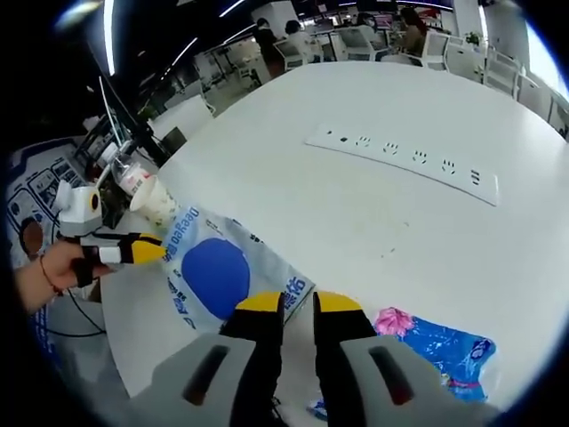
camera proximity the point at 227,68 vs the point at 334,66 - The point at 334,66.
camera depth of the point at 221,64 - 3.389m.
further back: the point at 217,284 or the flush socket strip @ 404,160 - The flush socket strip @ 404,160.
range to the point at 163,283 - 0.205m.
